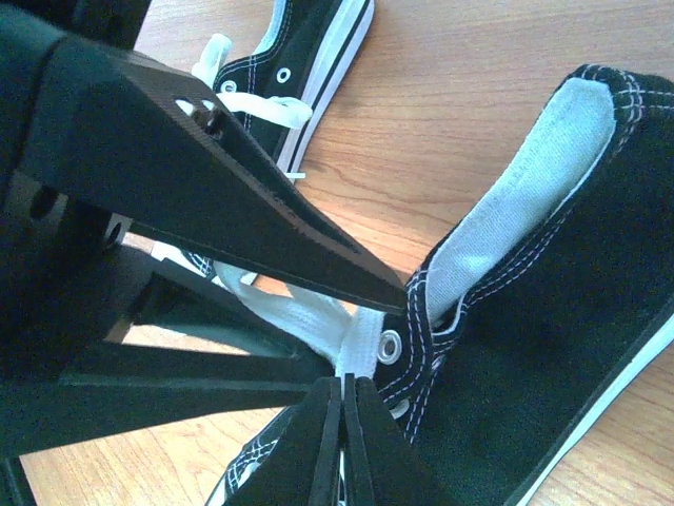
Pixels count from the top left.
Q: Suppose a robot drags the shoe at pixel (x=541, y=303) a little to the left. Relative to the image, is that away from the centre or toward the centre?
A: toward the centre
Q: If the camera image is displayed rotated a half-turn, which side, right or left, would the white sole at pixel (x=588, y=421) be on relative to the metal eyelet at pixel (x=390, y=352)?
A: left
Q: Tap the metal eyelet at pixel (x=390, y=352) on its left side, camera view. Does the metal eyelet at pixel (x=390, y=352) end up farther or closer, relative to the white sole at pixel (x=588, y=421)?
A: closer
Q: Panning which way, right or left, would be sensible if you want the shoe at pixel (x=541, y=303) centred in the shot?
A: right
